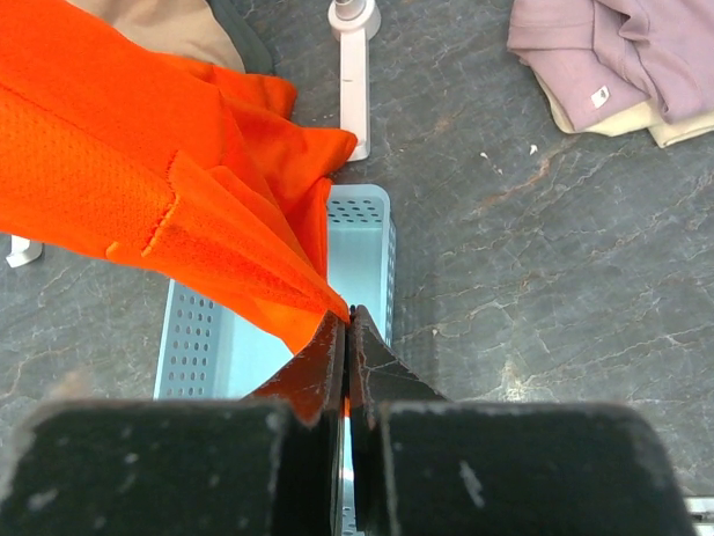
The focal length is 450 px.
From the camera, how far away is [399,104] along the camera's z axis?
0.50 meters

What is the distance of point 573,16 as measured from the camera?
40.6 centimetres

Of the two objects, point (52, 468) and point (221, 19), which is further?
point (221, 19)

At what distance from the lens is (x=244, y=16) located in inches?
22.94

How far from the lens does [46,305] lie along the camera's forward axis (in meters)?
0.57

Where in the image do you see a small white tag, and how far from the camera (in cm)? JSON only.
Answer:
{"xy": [595, 97], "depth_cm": 40.0}

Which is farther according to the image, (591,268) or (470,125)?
(470,125)

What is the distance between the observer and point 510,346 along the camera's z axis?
0.41 meters

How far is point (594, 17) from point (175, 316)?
0.47 m

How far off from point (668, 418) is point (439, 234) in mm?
250

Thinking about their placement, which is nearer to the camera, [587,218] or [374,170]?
[587,218]

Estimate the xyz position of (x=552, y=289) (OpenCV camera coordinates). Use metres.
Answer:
(0.180, 0.020, 0.416)

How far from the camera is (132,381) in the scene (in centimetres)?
51.1

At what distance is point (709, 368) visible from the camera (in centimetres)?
37.1

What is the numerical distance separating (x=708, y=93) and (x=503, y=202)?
182 millimetres

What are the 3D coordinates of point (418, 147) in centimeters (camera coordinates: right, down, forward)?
(6.5, -12.8, 48.1)

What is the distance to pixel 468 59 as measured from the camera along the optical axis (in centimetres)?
48.7

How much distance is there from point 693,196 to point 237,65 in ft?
1.55
